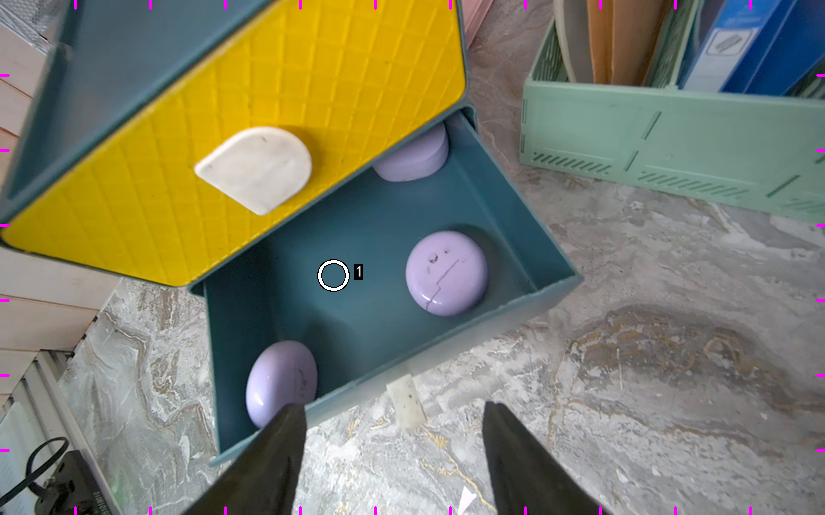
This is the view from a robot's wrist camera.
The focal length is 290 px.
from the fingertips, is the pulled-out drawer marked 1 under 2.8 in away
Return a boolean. False
